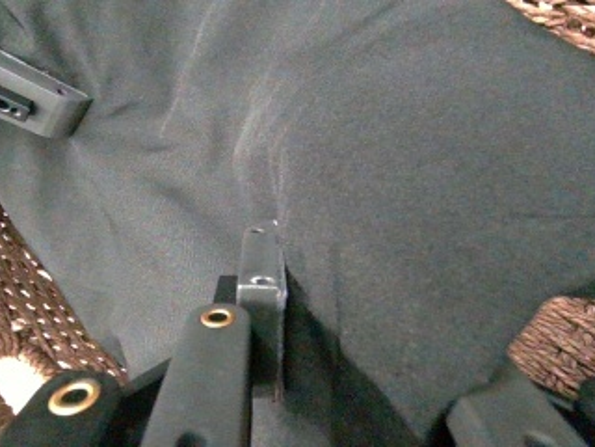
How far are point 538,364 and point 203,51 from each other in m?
0.188

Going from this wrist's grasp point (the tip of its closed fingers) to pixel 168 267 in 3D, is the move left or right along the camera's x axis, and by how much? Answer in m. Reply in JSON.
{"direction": "left", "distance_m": 0.042}

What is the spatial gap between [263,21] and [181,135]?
0.149ft

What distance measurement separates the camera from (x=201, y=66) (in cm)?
12.8

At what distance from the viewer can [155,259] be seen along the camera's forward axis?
13.4 cm

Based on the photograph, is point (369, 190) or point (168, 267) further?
point (168, 267)

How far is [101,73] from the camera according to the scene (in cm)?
13.8

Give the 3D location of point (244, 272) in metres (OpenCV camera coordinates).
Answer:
(-0.010, 0.009, 0.077)

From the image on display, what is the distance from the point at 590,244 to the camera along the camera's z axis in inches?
2.63

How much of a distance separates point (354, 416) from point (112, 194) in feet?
0.401

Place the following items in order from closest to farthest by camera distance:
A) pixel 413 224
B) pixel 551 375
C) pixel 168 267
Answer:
1. pixel 413 224
2. pixel 168 267
3. pixel 551 375

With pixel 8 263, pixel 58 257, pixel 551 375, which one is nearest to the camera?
pixel 58 257

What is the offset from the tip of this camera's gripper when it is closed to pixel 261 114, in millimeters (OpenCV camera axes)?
(-11, -38, 4)

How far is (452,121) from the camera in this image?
77 mm

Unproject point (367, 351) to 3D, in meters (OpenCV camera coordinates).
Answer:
(0.011, 0.021, 0.067)

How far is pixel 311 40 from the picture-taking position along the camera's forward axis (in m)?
0.103

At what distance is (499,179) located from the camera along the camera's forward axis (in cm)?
7.2

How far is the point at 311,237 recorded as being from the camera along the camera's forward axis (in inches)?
3.21

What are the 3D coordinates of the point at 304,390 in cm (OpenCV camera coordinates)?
(0.1, 3.2, 7.7)

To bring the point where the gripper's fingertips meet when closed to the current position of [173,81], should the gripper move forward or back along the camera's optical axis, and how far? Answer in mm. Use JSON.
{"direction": "forward", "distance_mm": 25}

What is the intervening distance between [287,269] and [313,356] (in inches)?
0.71

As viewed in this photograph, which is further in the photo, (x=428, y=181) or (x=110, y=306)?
(x=110, y=306)

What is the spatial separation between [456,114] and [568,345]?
15.5 centimetres

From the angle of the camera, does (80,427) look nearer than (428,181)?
Yes

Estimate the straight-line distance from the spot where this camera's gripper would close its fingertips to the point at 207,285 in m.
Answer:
0.029

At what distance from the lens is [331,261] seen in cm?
7.7
